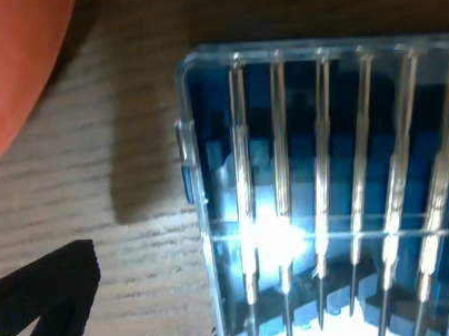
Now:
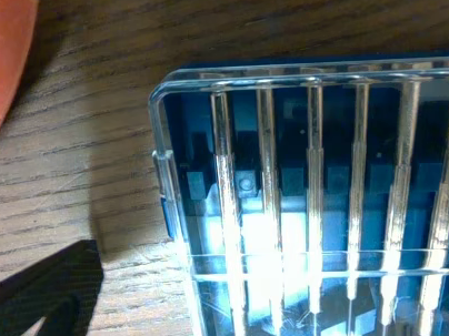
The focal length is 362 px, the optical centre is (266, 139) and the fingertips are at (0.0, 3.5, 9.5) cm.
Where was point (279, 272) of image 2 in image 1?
[288, 237]
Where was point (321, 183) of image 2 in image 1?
[328, 151]
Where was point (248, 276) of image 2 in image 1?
[259, 243]
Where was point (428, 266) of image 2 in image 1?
[426, 228]
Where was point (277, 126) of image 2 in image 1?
[287, 101]
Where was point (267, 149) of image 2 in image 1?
[278, 120]
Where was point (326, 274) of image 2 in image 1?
[331, 234]
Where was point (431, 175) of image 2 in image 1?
[428, 146]
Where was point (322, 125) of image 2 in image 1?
[329, 98]
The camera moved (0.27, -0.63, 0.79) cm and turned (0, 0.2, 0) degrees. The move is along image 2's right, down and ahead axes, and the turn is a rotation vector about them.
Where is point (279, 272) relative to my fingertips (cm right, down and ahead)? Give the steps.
Match in image 1: (288, 237)
Lens distortion: small
Corrected for the turn = (288, 237) rotated by (0, -0.2, 0) degrees = (287, 237)
Parallax in y = 237 - 272 = -35 px
Pixels from centre = 237 - 139 = 98 px
Depth = (focal length * move down - pixels from centre * move ahead) / parallax = (362 * (-0.63) - 98 * 0.79) / (-35) = (-228.06 - 77.42) / (-35) = -305.48 / (-35) = 8.7 cm
Right of the camera = (x - centre x) * depth / focal length = (279 - 266) * 8.7 / 362 = 0.3 cm
Down from the camera = (y - centre y) * depth / focal length = (272 - 139) * 8.7 / 362 = 3.2 cm
From the fingertips = (right, down, depth) - fingertips = (0.3, 3.2, 8.7) - (0.0, 3.5, 9.5) = (0.3, -0.3, -0.8) cm
If I closed now, would that point be between the fingertips? yes
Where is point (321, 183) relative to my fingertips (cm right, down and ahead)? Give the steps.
Match in image 1: (328, 151)
Lens distortion: small
Corrected for the turn = (328, 151) rotated by (0, -0.2, 0) degrees = (327, 151)
Parallax in y = 151 - 183 = -32 px
Pixels from centre = 151 - 139 = 12 px
Depth = (focal length * move down - pixels from centre * move ahead) / parallax = (362 * (-0.63) - 12 * 0.79) / (-32) = (-228.06 - 9.48) / (-32) = -237.54 / (-32) = 7.4 cm
Right of the camera = (x - centre x) * depth / focal length = (321 - 266) * 7.4 / 362 = 1.1 cm
Down from the camera = (y - centre y) * depth / focal length = (183 - 139) * 7.4 / 362 = 0.9 cm
From the fingertips = (right, down, depth) - fingertips = (1.1, 0.9, 7.4) - (0.0, 3.5, 9.5) = (1.1, -2.6, -2.1) cm
If I closed now, would that point be between the fingertips? no
